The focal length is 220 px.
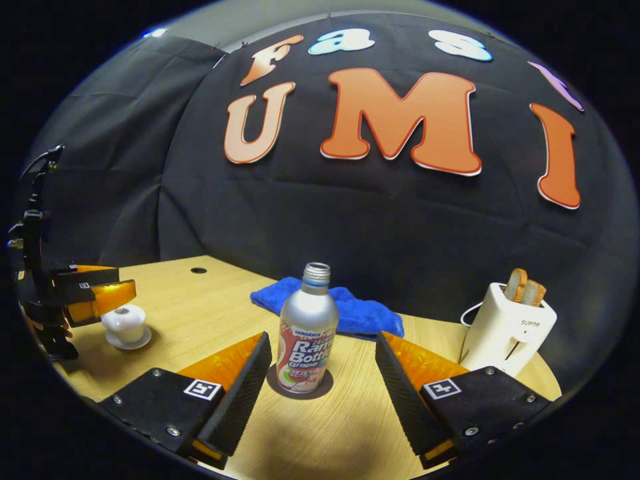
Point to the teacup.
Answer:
(124, 325)

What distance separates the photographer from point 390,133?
0.426m

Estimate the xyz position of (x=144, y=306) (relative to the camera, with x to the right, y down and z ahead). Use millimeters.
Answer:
(-433, 181, 367)

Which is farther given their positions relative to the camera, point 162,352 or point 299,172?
point 299,172

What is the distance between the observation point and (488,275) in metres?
0.406

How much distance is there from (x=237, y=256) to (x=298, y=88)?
66.4 cm

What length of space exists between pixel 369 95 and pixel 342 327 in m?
0.630

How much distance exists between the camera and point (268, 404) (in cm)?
20.7

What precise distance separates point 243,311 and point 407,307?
0.419 metres

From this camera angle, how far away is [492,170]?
0.348 m

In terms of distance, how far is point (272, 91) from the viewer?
1.712 ft

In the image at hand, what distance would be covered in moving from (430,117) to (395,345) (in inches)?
20.53

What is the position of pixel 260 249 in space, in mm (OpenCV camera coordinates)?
(-189, 34, 659)

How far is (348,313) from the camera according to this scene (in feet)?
1.439

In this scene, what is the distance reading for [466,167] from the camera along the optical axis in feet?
1.225

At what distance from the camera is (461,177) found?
0.391 m

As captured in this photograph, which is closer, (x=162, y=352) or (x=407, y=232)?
(x=162, y=352)

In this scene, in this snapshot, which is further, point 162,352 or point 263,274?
point 263,274
